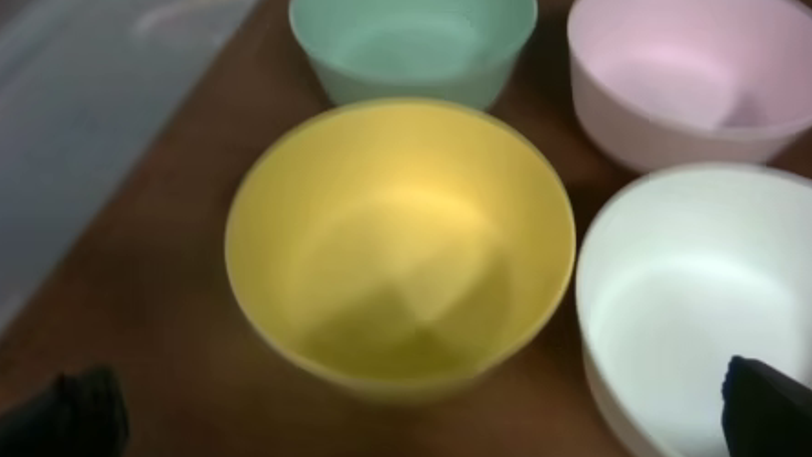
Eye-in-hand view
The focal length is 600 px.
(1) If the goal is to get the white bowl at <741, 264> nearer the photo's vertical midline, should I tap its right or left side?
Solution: Right
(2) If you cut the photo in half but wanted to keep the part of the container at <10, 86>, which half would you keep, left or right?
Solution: Left
